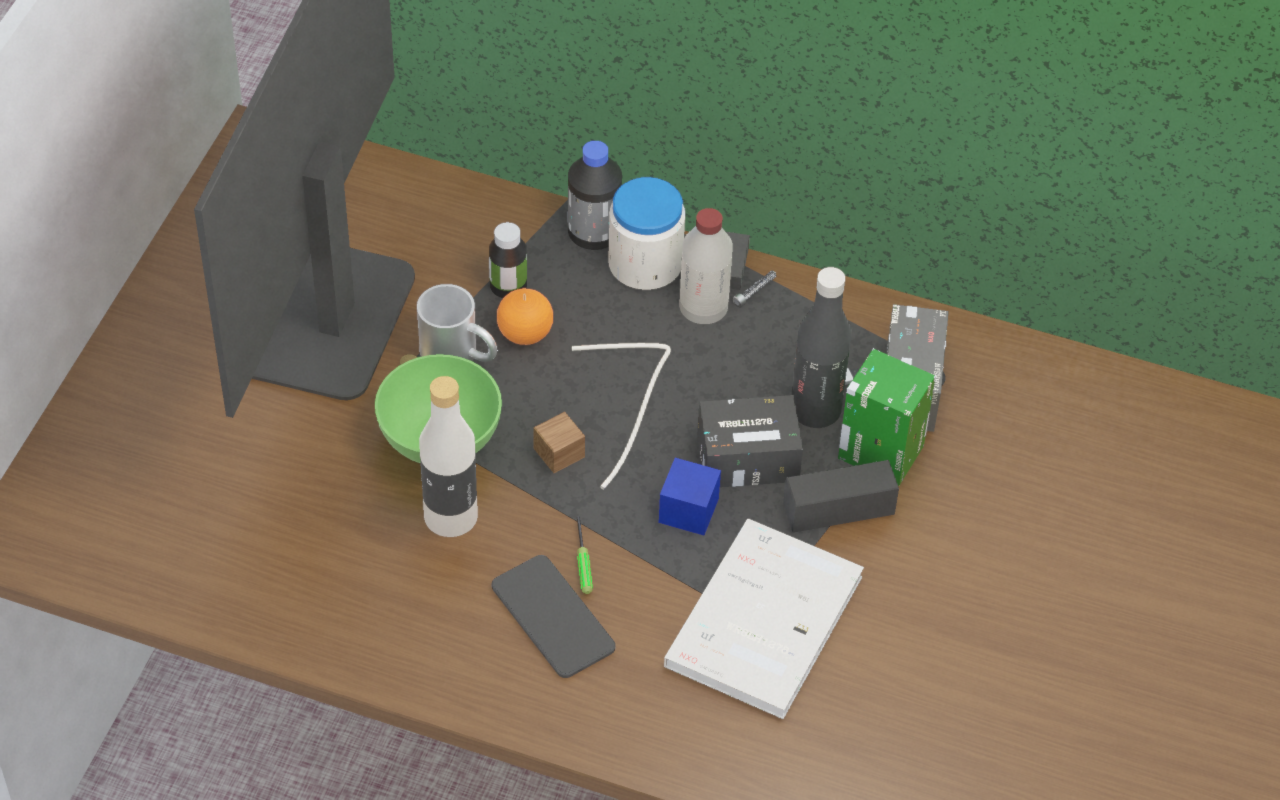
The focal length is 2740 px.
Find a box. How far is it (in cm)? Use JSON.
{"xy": [750, 439], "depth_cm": 307.6}
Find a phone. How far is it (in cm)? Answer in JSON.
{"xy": [553, 616], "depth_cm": 299.0}
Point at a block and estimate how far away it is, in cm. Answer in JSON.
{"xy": [689, 496], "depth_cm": 303.6}
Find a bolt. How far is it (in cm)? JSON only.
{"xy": [753, 289], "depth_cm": 328.0}
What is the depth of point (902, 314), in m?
3.181
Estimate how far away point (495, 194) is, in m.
3.383
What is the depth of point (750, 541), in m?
3.043
